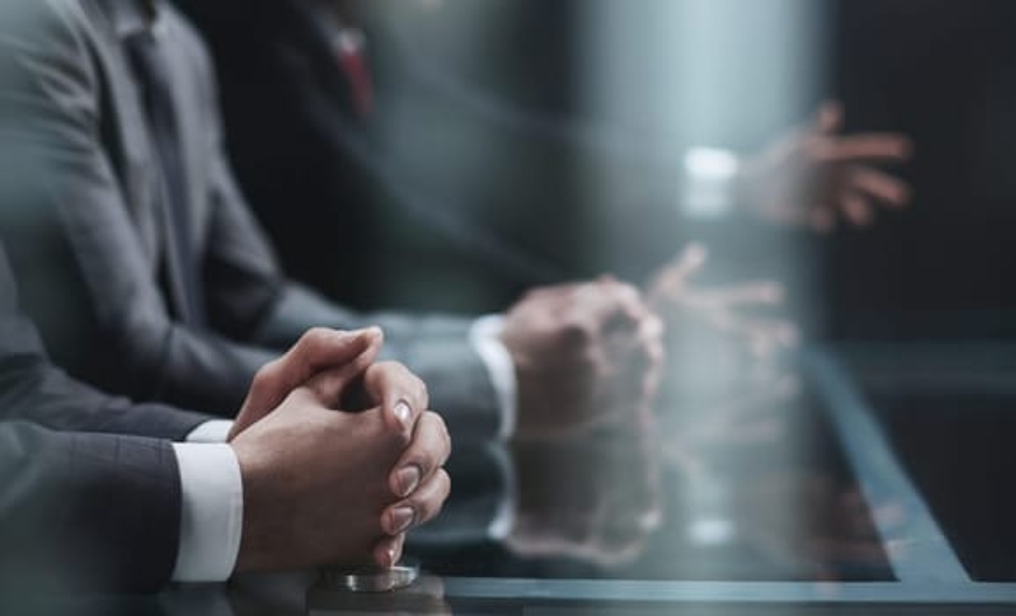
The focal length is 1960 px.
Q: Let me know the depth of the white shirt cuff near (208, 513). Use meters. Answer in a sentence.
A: Measured from the camera, the white shirt cuff near (208, 513) is 1.039 meters away.
